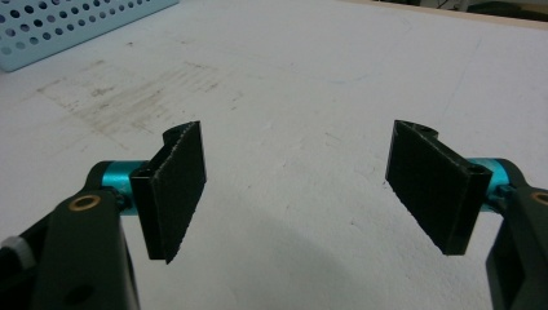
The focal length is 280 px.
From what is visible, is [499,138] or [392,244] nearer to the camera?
[392,244]

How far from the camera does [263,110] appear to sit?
23.7 centimetres

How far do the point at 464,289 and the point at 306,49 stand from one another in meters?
0.257

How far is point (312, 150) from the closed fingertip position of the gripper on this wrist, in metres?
0.090

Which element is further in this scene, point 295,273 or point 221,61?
point 221,61

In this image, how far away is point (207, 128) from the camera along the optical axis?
22.7 centimetres

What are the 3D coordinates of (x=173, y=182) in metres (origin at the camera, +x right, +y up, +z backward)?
(-0.030, -0.009, -0.085)

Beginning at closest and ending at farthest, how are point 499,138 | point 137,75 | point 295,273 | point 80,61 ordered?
1. point 295,273
2. point 499,138
3. point 137,75
4. point 80,61

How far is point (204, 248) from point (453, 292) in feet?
0.405

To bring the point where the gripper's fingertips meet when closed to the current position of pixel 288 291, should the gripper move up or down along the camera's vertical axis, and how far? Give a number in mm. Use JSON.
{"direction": "down", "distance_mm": 59}

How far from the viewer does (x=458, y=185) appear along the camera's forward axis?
0.076m

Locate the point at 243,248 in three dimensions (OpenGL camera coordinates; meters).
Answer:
(-0.016, -0.051, -0.153)

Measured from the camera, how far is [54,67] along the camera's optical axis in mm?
336

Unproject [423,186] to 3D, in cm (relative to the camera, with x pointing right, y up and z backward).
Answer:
(4.8, -1.0, -9.0)

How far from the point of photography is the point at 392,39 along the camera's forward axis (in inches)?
12.08

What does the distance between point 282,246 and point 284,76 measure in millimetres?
174

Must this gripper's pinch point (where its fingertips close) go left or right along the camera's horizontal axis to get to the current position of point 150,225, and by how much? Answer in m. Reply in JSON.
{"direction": "left", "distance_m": 0.042}

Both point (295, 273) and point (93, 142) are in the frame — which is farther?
point (93, 142)

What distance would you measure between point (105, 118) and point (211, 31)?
18.8 cm

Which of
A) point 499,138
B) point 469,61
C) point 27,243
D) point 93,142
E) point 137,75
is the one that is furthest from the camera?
point 137,75

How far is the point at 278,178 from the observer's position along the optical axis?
7.26 inches

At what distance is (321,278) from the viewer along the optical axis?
0.138 meters

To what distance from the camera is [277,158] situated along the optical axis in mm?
197

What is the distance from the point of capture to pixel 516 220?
6.6 centimetres

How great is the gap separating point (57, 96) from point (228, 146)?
0.685ft

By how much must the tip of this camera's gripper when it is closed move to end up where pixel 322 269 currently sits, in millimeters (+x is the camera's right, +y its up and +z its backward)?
(16, -51, -28)

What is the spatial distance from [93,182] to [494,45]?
357mm
